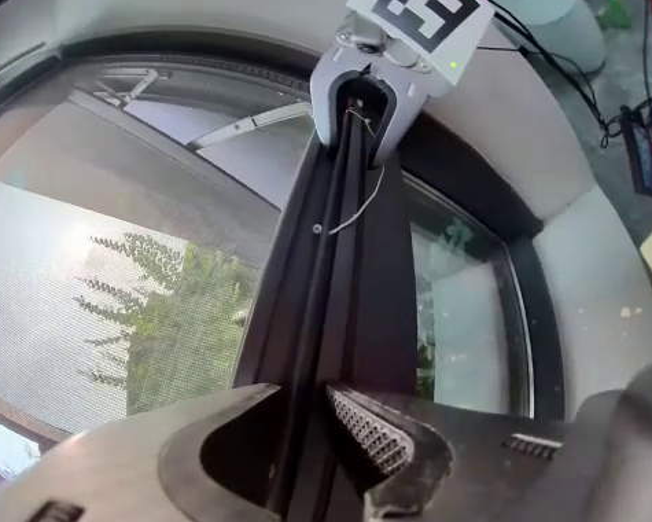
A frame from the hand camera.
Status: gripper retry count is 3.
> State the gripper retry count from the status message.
The gripper retry count is 3.
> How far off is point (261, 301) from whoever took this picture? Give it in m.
0.112 m.
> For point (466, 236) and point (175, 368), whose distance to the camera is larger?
Point (466, 236).
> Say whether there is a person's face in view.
No, there isn't.
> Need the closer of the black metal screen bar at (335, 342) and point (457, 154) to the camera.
The black metal screen bar at (335, 342).
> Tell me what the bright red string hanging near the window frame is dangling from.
The string is white, not red.
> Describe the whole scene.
A wide-angle view looks at a window with a dark frame, with green foliage visible through a mesh screen on the left. A pale gripper-like device with a black-and-white square marker is at the top, and large grey gripper jaws fill the bottom. Pale walls surround the window, and dark cables run along the floor at the upper right.
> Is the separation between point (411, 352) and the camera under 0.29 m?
Yes.
